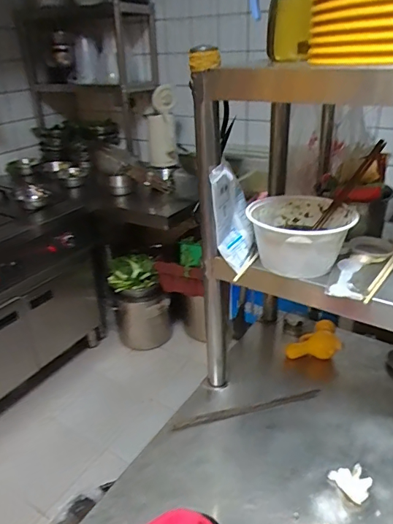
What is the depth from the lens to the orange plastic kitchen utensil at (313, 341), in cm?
90.5
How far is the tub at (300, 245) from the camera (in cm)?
66.3
